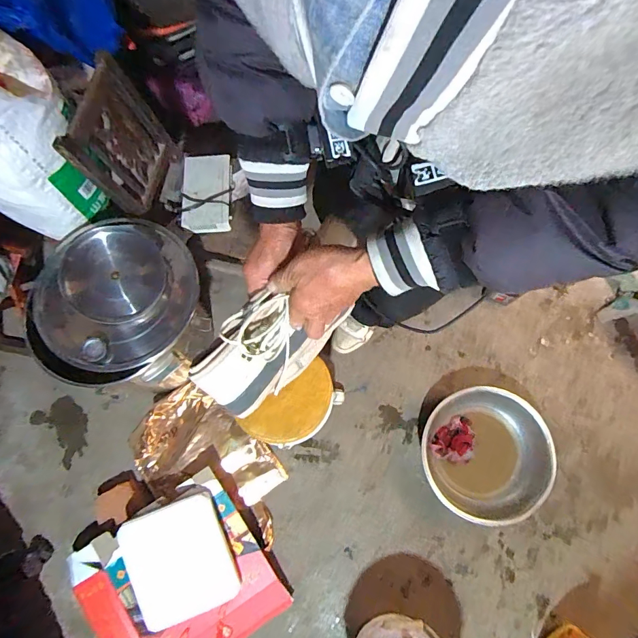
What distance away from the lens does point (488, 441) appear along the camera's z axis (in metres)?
1.131

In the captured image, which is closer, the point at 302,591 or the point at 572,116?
the point at 572,116

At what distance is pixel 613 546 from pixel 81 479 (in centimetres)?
154.2

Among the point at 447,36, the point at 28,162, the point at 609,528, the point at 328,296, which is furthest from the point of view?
the point at 609,528

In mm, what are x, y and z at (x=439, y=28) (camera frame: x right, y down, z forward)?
(47, -114, 154)

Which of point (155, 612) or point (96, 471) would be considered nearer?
point (155, 612)

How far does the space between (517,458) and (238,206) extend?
3.435 ft

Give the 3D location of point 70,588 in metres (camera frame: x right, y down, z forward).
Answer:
(-0.674, 0.732, 1.063)

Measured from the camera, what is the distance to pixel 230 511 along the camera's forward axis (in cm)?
105.0

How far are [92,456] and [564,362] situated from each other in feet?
4.875

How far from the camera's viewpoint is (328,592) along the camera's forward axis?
3.506 ft

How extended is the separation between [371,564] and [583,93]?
1.211m

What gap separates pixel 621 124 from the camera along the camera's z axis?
0.159 m

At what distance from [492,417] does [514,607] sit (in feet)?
1.664

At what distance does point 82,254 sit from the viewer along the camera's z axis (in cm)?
90.2

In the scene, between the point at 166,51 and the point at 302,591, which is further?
the point at 166,51

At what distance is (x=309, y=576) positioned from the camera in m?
1.080

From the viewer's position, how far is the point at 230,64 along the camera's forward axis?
359mm

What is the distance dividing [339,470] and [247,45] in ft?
3.507

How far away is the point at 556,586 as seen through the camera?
1.068m

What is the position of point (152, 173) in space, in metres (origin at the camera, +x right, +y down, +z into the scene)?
(-0.439, -0.381, 1.039)

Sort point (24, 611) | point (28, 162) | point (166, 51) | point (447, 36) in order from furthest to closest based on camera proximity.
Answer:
point (166, 51)
point (24, 611)
point (28, 162)
point (447, 36)

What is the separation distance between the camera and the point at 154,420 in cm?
117.0
